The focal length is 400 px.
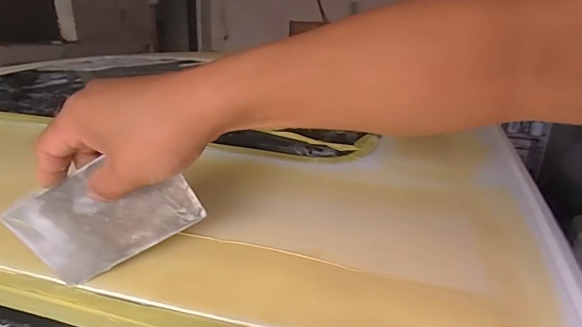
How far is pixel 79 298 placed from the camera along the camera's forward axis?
0.303 metres

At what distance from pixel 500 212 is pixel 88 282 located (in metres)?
0.371

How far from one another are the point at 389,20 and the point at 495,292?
0.717 ft

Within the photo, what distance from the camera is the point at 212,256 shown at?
326 mm

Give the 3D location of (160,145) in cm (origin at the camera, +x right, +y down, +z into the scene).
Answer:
(-7.7, -1.1, 23.6)

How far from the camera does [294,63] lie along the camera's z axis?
244 mm

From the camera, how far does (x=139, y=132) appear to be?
0.771 feet

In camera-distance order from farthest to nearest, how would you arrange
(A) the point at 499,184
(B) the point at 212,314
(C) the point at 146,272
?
(A) the point at 499,184, (C) the point at 146,272, (B) the point at 212,314

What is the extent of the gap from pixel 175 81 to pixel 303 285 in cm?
17.4

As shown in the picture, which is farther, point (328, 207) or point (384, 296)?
point (328, 207)

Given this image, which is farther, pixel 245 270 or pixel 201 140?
pixel 245 270

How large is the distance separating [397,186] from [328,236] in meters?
0.109

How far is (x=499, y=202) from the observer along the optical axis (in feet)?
1.317

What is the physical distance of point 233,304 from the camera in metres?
0.291

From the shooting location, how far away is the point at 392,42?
0.244 metres

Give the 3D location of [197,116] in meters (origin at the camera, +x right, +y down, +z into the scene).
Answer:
(-0.055, -0.028, 0.235)

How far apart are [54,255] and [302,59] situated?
24.0 centimetres

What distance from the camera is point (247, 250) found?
0.329 metres

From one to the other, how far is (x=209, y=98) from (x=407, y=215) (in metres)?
0.226

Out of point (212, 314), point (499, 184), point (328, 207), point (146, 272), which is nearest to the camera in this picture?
point (212, 314)

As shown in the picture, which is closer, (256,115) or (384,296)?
(256,115)

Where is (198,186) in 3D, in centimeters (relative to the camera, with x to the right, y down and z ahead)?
(-9.3, 2.3, 39.6)

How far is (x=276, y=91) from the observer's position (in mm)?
241
